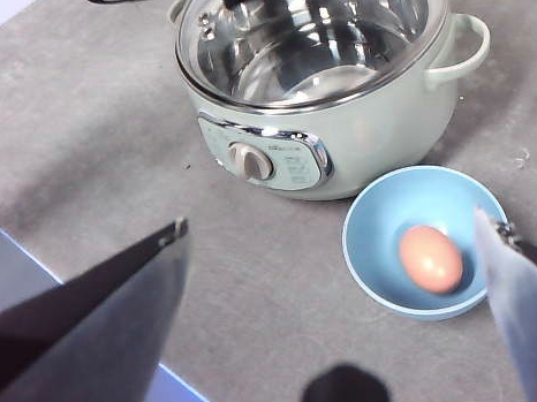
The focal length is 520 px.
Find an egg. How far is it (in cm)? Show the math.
Pixel: (429, 255)
Opposite edges: (405, 233), (457, 285)
Apparent span = sqrt((457 - 405)**2 + (285 - 233)**2) = 74 px
Actual span ~ 5.4 cm
Distance = focal length * actual span / apparent span = 520 * 5.4 / 74 = 37.9 cm
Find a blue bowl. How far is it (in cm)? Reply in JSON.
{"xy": [439, 197], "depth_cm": 41.7}
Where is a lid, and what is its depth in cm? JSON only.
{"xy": [290, 47], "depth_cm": 53.6}
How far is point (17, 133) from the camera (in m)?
0.62
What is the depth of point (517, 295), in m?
0.11
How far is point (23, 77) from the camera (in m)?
0.69
